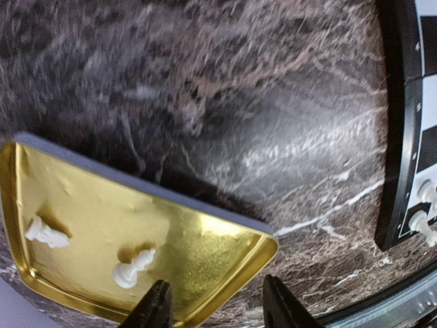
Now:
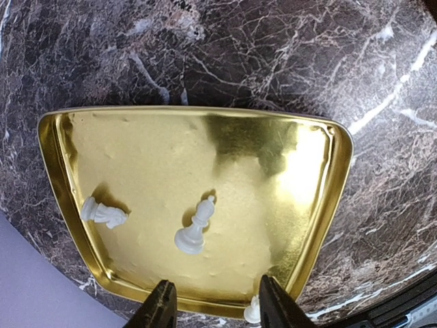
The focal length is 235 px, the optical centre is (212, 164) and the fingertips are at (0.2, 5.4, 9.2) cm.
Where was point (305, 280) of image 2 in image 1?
[211, 313]
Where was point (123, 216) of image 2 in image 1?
[66, 241]
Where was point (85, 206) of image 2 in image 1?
[32, 226]
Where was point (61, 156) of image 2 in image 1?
[14, 171]
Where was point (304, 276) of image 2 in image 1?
[210, 310]
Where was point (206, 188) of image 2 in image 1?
[149, 241]
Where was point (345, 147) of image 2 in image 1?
[271, 245]
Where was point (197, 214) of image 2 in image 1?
[137, 260]
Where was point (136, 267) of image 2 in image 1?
[63, 275]
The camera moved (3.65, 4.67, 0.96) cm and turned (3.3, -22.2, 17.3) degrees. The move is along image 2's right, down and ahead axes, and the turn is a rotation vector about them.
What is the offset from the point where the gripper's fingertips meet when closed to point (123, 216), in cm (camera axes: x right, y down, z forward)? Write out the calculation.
Match in image 1: (66, 241)
Lens distortion: too large to triangulate
Depth by eye ≈ 14.7 cm
Right of the camera ≈ -5.9 cm
Down from the camera ≈ 3.5 cm
Offset = (right, down, depth) - fingertips = (-5.9, 3.5, 14.7) - (0.2, 5.4, 9.2) = (-6.1, -1.9, 5.5) cm
Between the fingers? no
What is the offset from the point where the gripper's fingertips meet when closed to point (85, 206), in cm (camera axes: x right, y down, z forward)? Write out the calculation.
Match in image 1: (32, 226)
Lens distortion: too large to triangulate
Depth by eye ≈ 13.7 cm
Right of the camera ≈ -8.4 cm
Down from the camera ≈ 2.7 cm
Offset = (right, down, depth) - fingertips = (-8.4, 2.7, 13.7) - (0.2, 5.4, 9.2) = (-8.6, -2.7, 4.5) cm
Between the fingers? no
